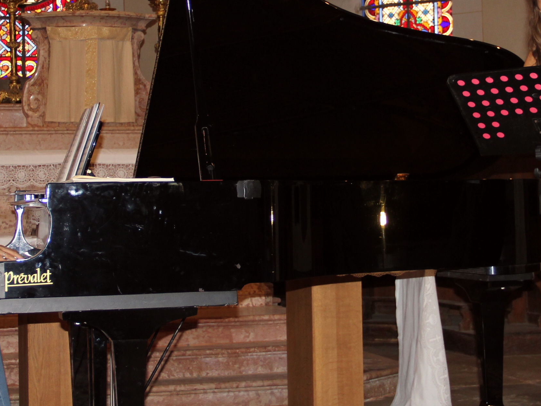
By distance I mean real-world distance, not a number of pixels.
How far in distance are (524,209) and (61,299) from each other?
5.60 feet

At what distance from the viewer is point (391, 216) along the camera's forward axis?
119 inches

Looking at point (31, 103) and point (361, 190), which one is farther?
point (31, 103)

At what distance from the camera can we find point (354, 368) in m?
4.13

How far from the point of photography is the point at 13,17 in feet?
16.1

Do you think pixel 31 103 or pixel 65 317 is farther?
pixel 31 103

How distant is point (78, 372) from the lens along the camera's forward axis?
344 cm

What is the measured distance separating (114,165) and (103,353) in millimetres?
1617

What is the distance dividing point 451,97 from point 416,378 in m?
1.35

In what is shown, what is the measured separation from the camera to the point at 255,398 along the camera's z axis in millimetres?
4619

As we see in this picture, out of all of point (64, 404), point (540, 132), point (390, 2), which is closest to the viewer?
point (540, 132)

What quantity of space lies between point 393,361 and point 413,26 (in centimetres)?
415

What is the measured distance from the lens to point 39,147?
4799 mm

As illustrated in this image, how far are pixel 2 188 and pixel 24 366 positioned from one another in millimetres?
899

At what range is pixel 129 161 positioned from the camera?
4645mm

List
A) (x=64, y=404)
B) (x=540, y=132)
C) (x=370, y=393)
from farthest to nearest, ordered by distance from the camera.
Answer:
1. (x=370, y=393)
2. (x=64, y=404)
3. (x=540, y=132)

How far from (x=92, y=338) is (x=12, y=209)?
1333 millimetres

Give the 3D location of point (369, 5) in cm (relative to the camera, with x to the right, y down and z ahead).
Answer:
(90, -180, 845)

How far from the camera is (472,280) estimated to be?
3.59 meters

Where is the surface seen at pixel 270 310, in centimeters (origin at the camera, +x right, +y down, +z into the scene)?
(0, 59, 516)

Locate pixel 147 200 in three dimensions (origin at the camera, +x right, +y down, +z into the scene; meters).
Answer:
(-0.35, -0.01, 2.69)

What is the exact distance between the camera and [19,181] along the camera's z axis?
4.45 m

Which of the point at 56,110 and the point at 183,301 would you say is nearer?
the point at 183,301
